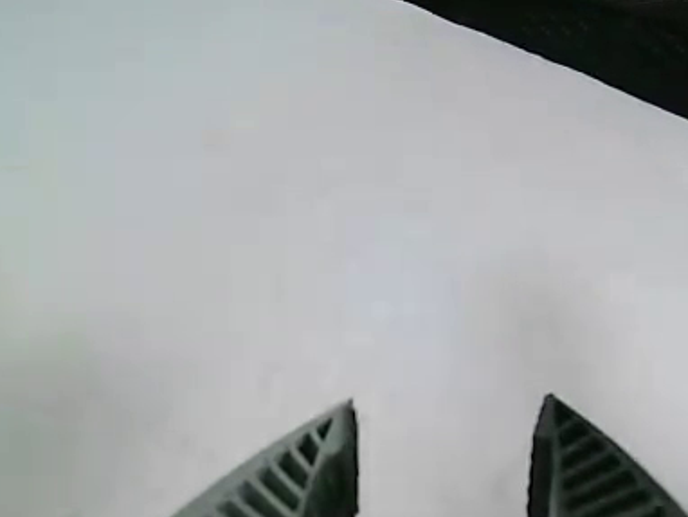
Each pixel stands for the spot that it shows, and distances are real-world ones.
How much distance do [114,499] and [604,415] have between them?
0.612 ft

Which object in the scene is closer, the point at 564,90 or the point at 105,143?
the point at 105,143

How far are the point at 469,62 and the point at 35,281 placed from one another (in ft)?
0.85

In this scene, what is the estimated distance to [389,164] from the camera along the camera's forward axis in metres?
0.40

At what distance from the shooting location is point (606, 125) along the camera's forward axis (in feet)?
1.43

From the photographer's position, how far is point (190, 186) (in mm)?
374

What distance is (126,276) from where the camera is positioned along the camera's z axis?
0.34m

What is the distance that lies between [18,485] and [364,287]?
0.15 meters

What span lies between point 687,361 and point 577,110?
0.531 ft

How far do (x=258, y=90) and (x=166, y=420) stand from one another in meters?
0.19

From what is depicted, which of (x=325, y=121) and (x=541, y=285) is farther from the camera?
(x=325, y=121)

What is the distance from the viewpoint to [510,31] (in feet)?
2.60

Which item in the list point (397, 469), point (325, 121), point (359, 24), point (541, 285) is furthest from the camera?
point (359, 24)

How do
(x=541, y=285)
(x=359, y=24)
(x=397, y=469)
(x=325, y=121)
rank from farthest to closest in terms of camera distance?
(x=359, y=24) → (x=325, y=121) → (x=541, y=285) → (x=397, y=469)

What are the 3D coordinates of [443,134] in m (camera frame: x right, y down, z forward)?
(0.051, -0.064, 0.416)

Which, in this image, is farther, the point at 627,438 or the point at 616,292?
the point at 616,292

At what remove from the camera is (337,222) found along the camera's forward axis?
37.0cm

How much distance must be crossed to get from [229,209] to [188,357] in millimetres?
79

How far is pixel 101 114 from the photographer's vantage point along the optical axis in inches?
15.66

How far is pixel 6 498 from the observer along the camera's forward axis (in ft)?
0.91

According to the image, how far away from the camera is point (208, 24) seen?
450mm

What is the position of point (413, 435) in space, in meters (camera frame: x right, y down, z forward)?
(0.026, 0.067, 0.305)

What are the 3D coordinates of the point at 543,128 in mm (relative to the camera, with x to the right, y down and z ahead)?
(106, -69, 428)
